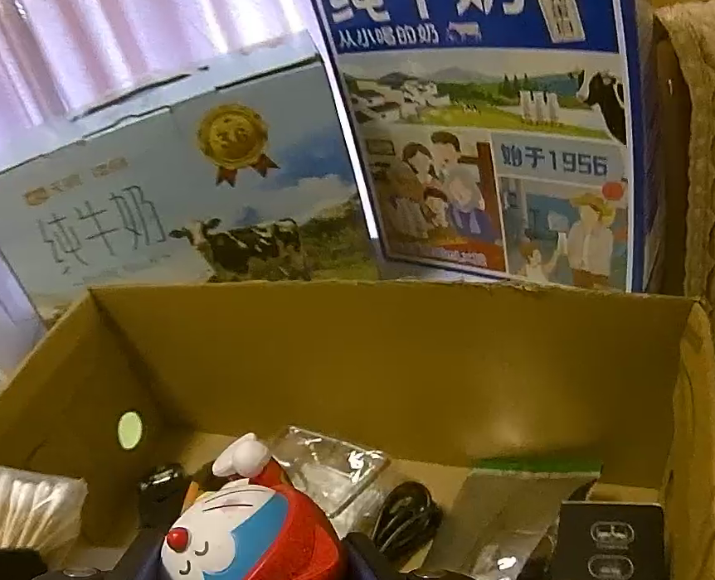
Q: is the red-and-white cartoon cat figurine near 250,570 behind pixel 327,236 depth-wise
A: no
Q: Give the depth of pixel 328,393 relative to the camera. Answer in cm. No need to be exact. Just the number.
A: 34
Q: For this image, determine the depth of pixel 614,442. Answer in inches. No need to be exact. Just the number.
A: 11
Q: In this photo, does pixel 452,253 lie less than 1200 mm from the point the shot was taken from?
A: yes
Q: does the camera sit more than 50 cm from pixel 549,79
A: no
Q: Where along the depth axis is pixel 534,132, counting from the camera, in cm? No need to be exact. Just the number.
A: 39
